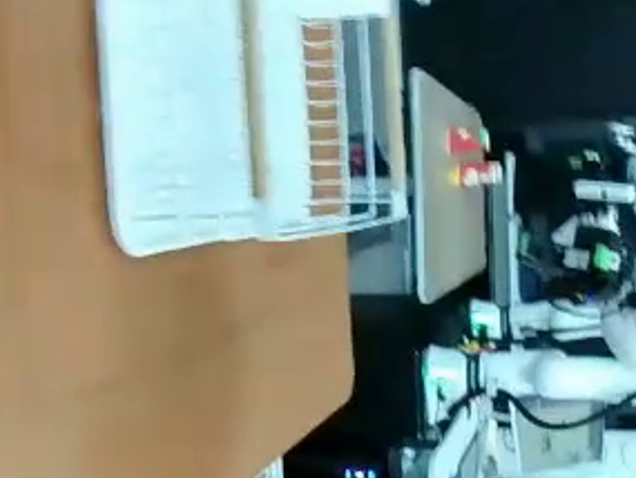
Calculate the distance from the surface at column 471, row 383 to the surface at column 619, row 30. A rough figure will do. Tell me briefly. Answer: It's about 269 cm.
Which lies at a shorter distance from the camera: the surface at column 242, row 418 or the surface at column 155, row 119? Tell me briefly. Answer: It's the surface at column 155, row 119.
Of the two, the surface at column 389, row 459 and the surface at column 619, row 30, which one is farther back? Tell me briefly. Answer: The surface at column 619, row 30 is the farther one.
